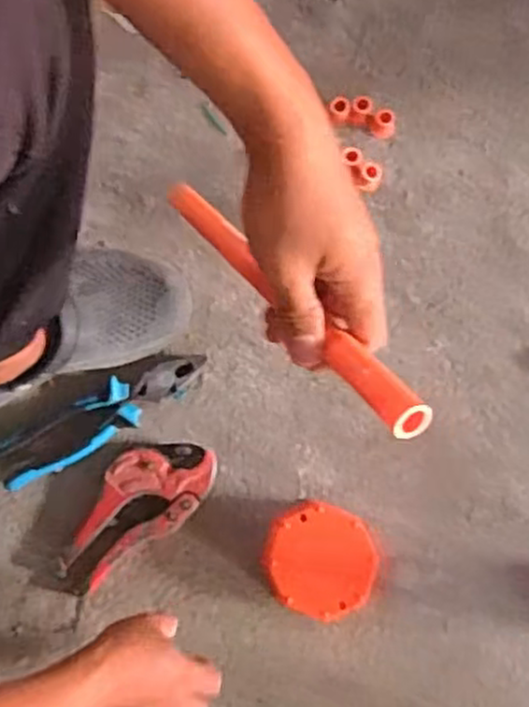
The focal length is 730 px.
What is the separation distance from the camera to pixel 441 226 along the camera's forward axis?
2.689 ft

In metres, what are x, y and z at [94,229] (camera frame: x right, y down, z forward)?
(-0.186, -0.136, 0.794)

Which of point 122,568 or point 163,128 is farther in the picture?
point 163,128

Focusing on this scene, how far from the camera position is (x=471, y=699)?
0.722 metres

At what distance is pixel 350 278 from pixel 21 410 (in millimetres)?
471

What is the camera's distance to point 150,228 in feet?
2.605

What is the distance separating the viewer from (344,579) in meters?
0.694

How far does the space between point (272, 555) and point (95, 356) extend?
0.255 m

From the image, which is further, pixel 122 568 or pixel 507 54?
pixel 507 54

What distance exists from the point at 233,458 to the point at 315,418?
0.094 meters

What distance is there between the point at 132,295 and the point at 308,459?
0.801 feet

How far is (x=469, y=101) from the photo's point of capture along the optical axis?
852 millimetres

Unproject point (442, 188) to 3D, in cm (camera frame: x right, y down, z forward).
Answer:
(19.8, -18.5, 82.8)

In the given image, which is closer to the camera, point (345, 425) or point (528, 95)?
point (345, 425)

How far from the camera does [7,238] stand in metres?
0.474

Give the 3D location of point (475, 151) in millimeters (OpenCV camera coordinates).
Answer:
(237, -228, 836)

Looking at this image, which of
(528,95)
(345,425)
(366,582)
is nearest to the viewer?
(366,582)

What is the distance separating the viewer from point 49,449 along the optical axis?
0.749m

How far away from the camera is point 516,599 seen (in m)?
0.744

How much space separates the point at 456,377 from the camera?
786mm

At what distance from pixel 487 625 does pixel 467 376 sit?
245 millimetres

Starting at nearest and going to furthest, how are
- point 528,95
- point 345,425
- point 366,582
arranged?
point 366,582 < point 345,425 < point 528,95

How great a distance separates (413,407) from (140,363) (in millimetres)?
443
